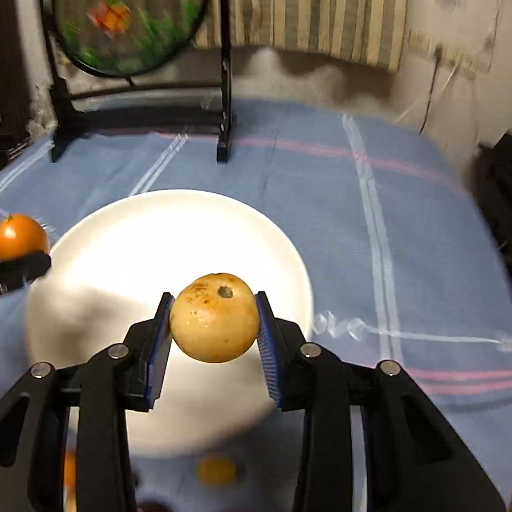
Prompt: Which side edge of the image is the orange tomato at [20, 235] close to, right or left?
Response: left

Prompt: When the tan speckled fruit at [215, 312] and the orange tomato at [20, 235] are slid together sideways, which edge of the tan speckled fruit at [215, 312] makes contact, right or left?
Response: left

Prompt: If the photo is revealed on screen with a downward wipe, which of the orange tomato at [20, 235] or the tan speckled fruit at [215, 312] shows up first?
Response: the orange tomato

